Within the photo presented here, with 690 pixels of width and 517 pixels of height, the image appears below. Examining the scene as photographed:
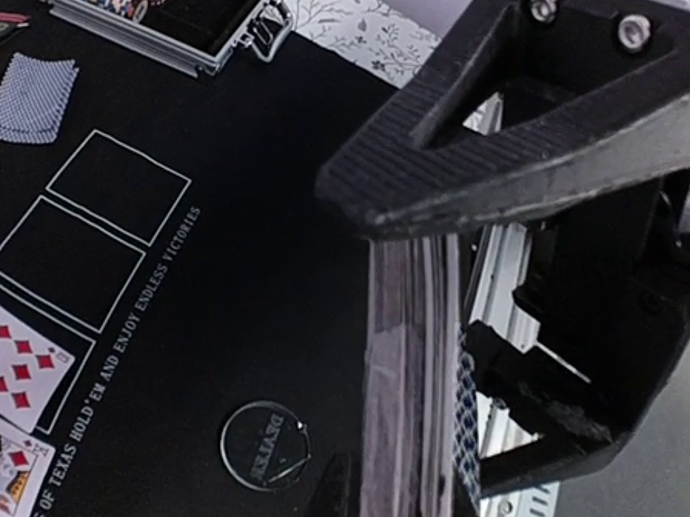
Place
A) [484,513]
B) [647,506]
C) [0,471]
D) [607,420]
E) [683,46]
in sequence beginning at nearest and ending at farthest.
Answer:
[683,46] → [607,420] → [0,471] → [484,513] → [647,506]

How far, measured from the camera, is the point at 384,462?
0.080m

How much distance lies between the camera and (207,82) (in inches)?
18.34

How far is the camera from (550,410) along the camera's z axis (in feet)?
0.495

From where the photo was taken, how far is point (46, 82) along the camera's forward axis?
391 millimetres

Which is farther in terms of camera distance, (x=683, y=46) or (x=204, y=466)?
(x=204, y=466)

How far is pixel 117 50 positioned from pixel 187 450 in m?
0.360

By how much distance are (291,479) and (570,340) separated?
0.236m

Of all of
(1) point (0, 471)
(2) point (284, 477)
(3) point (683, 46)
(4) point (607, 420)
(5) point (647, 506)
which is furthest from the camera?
(5) point (647, 506)

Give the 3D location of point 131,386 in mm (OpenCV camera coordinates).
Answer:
(-139, 85, 317)

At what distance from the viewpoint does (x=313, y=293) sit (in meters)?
0.406

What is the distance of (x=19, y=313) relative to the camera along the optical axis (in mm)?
306

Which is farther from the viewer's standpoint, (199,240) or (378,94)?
(378,94)

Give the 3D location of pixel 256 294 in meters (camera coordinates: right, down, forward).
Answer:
(-0.066, 0.027, 0.387)

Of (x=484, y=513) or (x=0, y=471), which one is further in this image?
(x=484, y=513)

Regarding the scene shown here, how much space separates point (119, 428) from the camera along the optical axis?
0.988ft

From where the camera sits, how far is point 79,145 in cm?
38.1

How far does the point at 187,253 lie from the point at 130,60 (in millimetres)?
207

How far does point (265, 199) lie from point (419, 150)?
368 millimetres

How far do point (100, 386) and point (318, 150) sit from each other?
0.935ft

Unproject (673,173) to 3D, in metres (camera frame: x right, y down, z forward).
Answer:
(0.082, -0.020, 0.113)

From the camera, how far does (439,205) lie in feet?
0.219

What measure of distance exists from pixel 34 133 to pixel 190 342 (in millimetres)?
212
